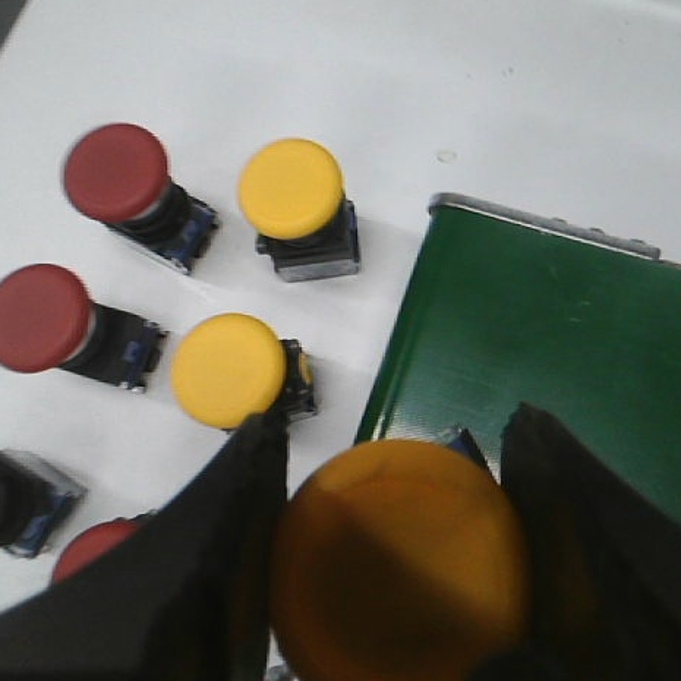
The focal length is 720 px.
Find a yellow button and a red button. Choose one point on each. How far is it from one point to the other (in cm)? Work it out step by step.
Yellow button: at (229, 362), depth ≈ 23.8 cm
Red button: at (116, 172), depth ≈ 25.9 cm
Offset in the image plane ≈ 8.0 cm
Depth offset = 25.9 - 23.8 = 2.1 cm
Total distance = √(offset in the image plane² + depth offset²) = √(8.0² + 2.1²) = 8.3 cm
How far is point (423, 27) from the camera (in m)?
0.35
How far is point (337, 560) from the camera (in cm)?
10.3
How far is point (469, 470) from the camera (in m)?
0.11
